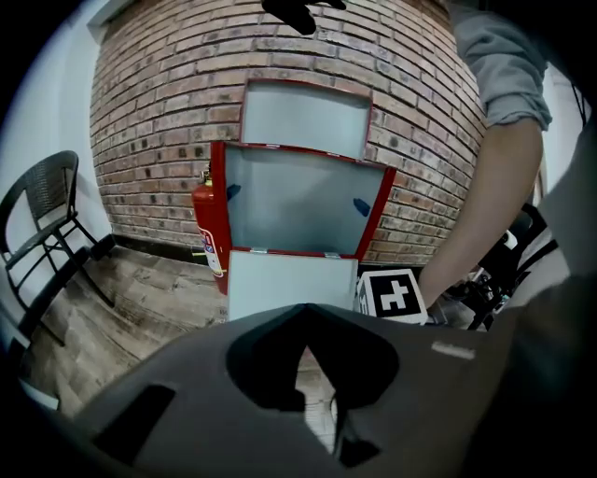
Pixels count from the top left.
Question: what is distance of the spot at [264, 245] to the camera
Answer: 20.3 inches.

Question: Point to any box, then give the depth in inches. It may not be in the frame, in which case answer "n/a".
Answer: [299, 201], 16.9 inches

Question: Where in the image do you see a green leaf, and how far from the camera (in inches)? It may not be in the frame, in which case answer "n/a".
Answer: n/a

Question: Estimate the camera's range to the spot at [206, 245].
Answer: 14.9 inches.

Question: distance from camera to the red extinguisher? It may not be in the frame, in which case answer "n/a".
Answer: 14.0 inches.

